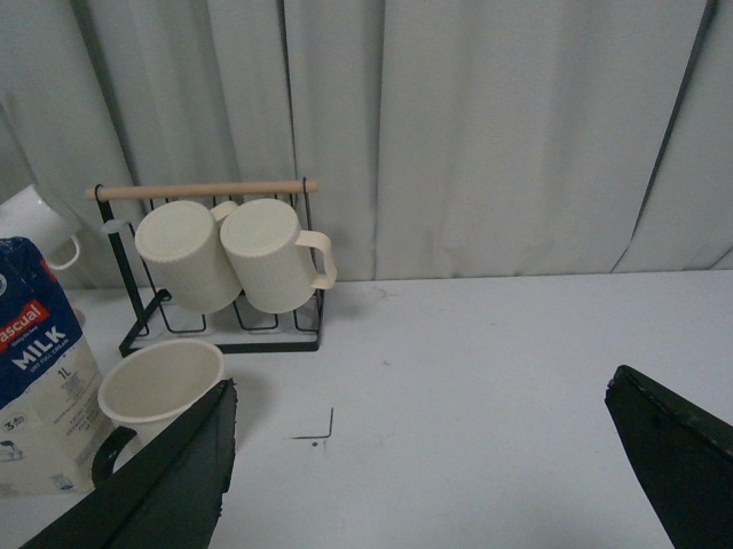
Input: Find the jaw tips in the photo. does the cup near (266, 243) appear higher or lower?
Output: In the photo, the cup near (266, 243) appears higher than the jaw tips.
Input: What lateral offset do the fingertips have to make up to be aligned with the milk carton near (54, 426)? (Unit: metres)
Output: 0.231 metres to the left.
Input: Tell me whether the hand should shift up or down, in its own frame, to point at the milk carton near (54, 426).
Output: Move down.
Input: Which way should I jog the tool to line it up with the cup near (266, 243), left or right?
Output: For the cup near (266, 243), it's left.
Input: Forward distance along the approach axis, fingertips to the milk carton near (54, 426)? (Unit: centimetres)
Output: 14.9 centimetres along the approach axis.
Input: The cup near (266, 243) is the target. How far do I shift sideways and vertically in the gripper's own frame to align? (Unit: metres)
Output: Move the gripper 0.101 metres to the left and 0.109 metres down.
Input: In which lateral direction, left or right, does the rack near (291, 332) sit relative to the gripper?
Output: Left, I think.
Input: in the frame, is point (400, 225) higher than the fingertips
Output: Yes.
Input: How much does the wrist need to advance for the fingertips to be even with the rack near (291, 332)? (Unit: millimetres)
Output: It's 353 millimetres.
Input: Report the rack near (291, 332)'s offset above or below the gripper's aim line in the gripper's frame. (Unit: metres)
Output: Move 0.248 metres down.
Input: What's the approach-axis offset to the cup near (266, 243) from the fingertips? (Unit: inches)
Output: Approx. 11.8 inches.
